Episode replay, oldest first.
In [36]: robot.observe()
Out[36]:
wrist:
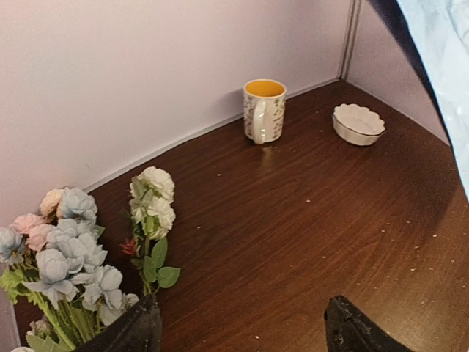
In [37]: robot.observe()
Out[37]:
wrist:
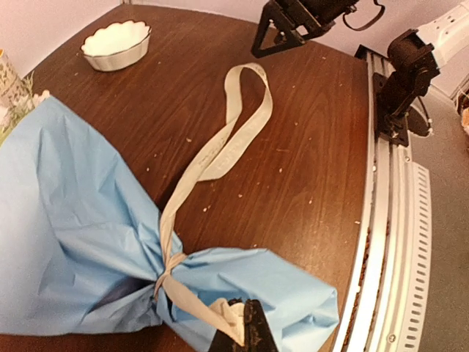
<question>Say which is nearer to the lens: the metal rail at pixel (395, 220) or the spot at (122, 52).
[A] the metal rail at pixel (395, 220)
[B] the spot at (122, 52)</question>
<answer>A</answer>
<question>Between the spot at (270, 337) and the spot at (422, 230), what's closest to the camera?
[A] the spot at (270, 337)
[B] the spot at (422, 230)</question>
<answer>A</answer>
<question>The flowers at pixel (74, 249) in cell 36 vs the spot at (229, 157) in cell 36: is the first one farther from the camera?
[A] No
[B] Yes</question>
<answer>A</answer>
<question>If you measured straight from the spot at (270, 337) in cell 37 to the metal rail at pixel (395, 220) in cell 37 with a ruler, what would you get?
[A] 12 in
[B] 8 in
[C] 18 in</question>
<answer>A</answer>
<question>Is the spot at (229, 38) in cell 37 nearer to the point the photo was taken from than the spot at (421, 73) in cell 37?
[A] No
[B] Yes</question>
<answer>A</answer>
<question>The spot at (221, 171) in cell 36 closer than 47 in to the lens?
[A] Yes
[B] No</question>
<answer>A</answer>
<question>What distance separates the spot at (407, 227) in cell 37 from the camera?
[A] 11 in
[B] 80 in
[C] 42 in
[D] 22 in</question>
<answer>A</answer>
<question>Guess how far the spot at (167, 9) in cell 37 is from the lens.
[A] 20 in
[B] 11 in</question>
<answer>A</answer>
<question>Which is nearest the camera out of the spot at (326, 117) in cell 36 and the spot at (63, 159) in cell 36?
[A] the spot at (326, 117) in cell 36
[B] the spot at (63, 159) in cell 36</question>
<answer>B</answer>
